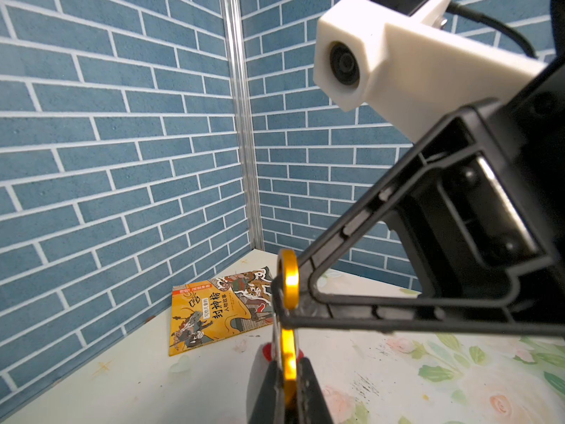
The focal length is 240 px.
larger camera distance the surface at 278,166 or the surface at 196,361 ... The surface at 278,166
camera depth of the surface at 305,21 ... 546mm
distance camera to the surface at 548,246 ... 58mm
